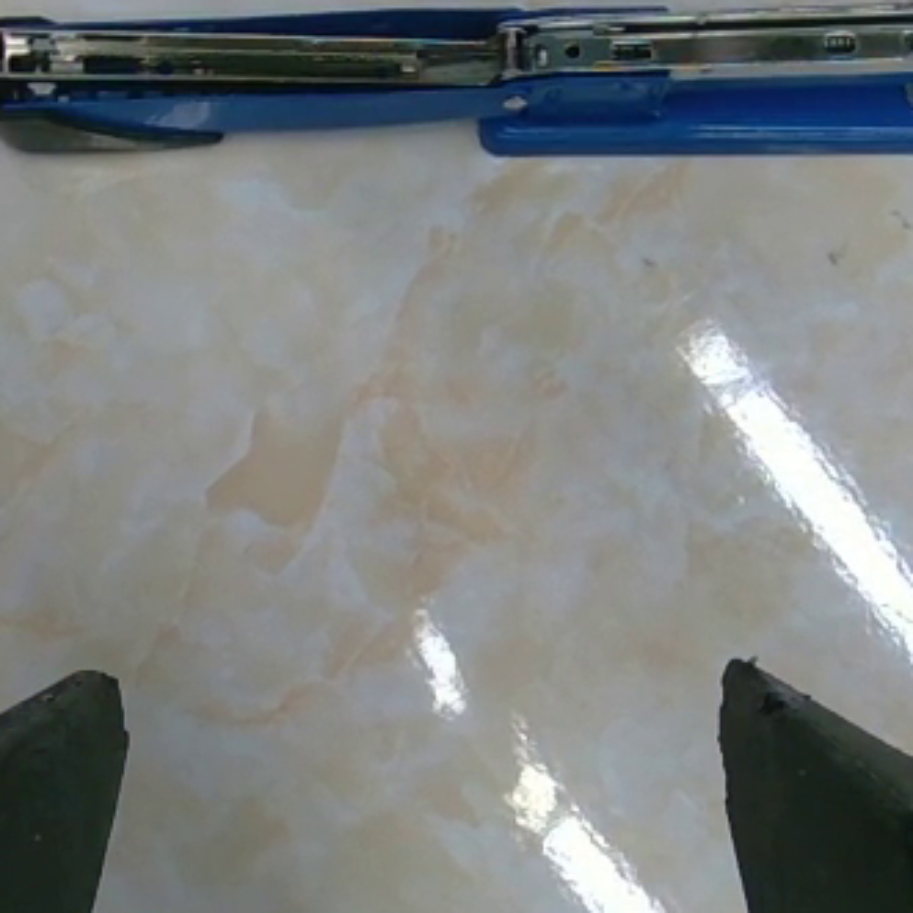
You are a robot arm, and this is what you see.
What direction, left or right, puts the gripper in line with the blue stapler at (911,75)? I'm going with right.
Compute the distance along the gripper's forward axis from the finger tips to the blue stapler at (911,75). About 20.8cm.
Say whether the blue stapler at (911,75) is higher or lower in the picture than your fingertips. In the picture, the blue stapler at (911,75) appears higher than the fingertips.
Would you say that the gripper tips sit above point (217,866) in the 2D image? Yes.
